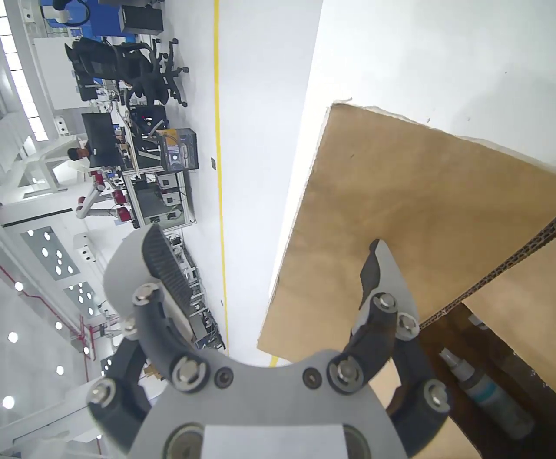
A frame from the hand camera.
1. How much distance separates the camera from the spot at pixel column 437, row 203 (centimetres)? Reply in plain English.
I'd estimate 10 cm.
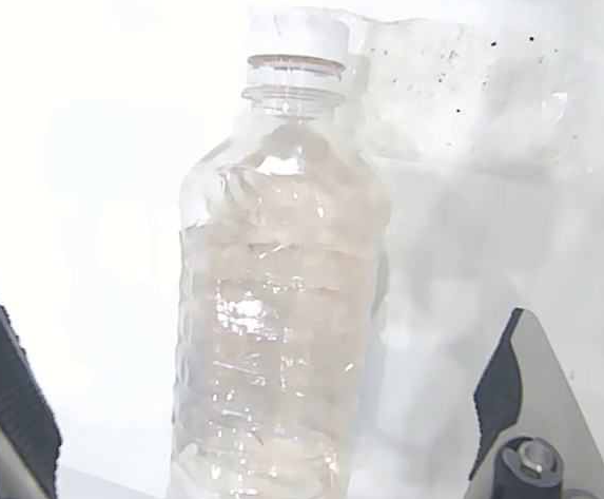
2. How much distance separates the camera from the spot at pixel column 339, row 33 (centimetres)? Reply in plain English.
I'd estimate 15 cm.
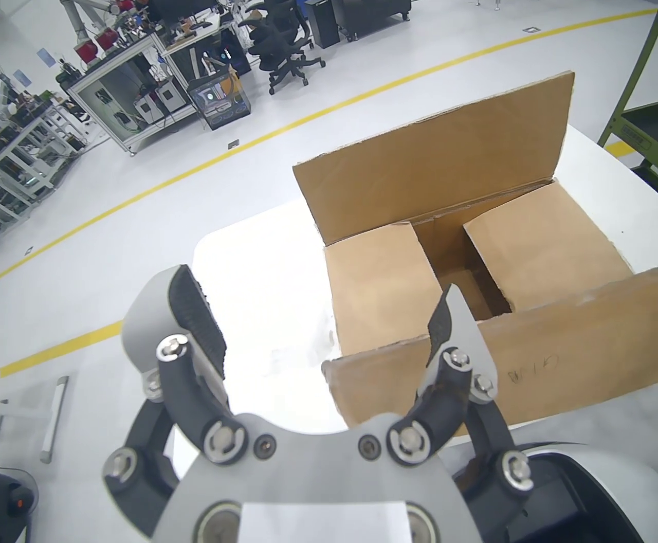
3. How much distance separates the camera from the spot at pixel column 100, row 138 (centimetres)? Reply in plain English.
I'd estimate 394 cm.
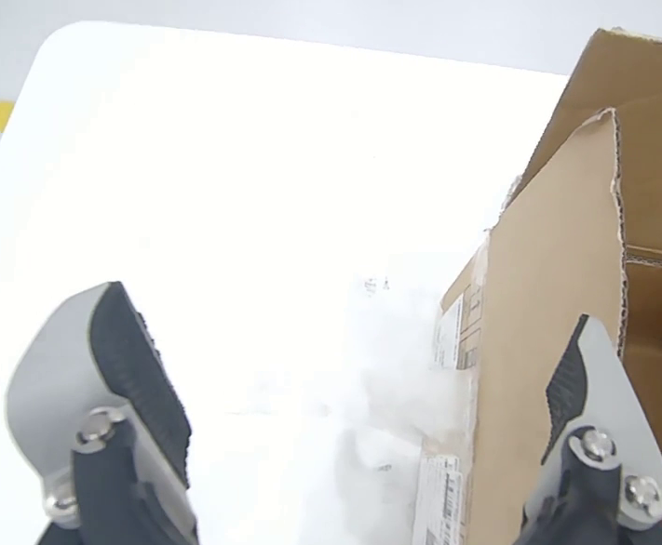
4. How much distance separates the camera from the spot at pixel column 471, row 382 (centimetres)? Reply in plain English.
I'd estimate 25 cm.
